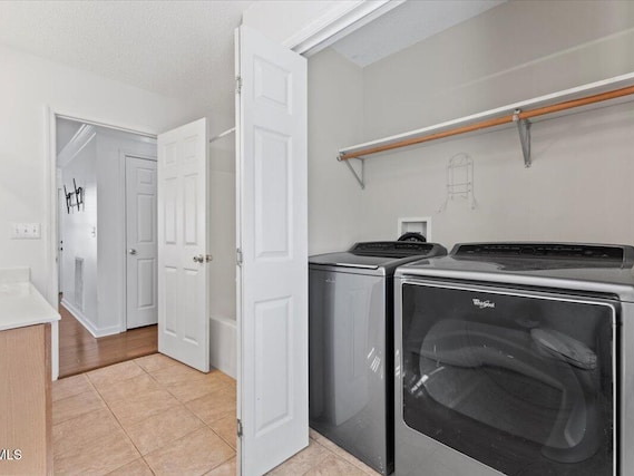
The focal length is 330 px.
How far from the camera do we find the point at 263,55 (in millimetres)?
1517

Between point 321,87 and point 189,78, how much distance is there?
1148mm

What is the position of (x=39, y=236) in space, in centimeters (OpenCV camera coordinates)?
(-195, -1, 232)

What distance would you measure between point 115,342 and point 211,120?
2397 millimetres

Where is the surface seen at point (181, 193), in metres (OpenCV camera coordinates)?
(-1.16, -0.38, 2.83)

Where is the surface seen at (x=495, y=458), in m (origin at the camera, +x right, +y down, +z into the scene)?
(0.65, 0.80, 1.19)

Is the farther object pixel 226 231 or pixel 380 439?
pixel 226 231

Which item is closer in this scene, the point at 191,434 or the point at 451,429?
the point at 451,429

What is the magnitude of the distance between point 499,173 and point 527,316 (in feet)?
3.66

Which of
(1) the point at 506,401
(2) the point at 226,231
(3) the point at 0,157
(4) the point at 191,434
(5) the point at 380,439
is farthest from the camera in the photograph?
(2) the point at 226,231

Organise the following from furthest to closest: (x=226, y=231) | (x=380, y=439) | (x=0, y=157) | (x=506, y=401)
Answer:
(x=226, y=231) → (x=0, y=157) → (x=380, y=439) → (x=506, y=401)

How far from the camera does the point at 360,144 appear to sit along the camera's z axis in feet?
8.06

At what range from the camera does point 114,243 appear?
147 inches

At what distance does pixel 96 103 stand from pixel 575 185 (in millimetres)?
3279

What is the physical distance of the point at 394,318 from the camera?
1469mm

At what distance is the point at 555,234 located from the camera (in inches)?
68.2

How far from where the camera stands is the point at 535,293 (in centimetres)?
108

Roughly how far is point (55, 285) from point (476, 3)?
11.0 ft

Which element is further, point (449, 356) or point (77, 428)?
point (77, 428)

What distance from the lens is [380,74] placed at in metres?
2.56

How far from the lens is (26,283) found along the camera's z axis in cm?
218

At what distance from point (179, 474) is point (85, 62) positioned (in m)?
2.75

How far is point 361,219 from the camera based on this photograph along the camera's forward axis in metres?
2.64
